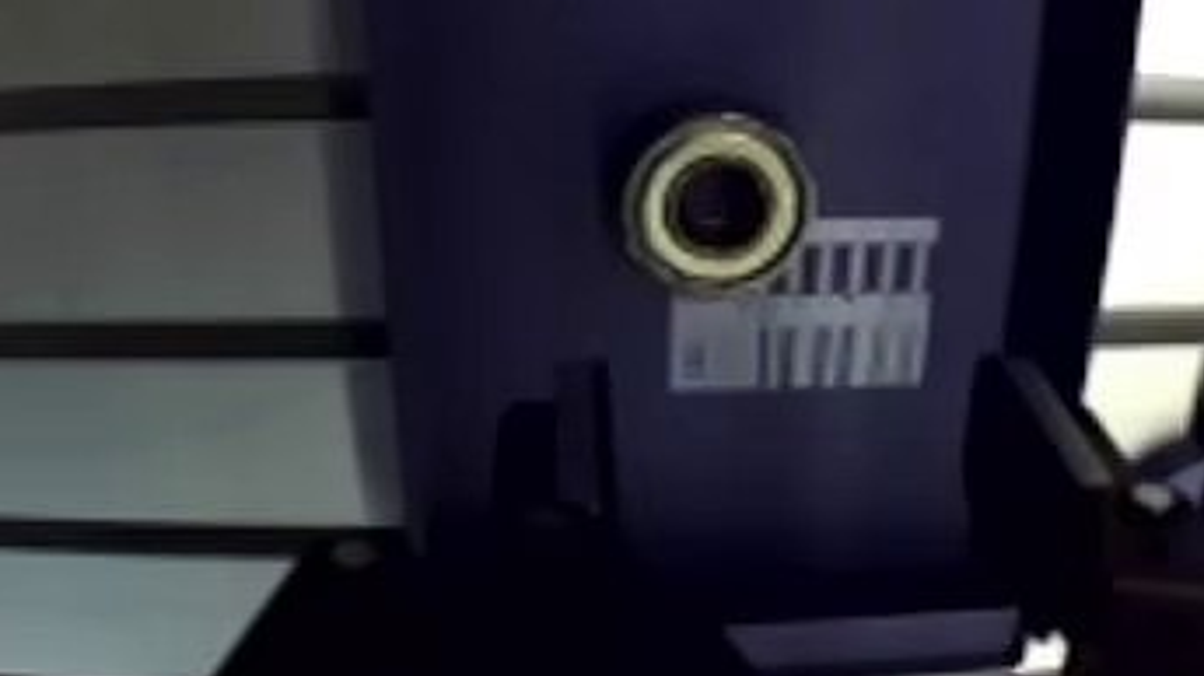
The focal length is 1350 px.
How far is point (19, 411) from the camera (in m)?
0.270
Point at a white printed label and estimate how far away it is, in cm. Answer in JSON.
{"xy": [824, 334], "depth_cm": 25.4}
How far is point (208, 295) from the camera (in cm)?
25.7
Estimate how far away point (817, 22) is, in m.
0.228
